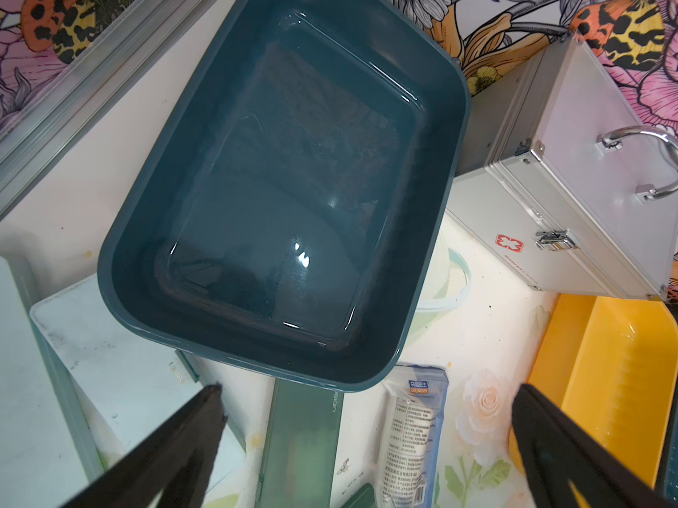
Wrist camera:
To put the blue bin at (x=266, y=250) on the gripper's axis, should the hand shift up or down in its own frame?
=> down
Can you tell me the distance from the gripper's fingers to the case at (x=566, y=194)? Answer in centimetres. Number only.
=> 27.0
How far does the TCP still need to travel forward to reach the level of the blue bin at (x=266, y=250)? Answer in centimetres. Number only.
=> 20.5
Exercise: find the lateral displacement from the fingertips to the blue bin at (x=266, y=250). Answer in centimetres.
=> left 10.7
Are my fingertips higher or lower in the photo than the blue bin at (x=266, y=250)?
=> lower
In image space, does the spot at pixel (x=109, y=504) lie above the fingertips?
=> no
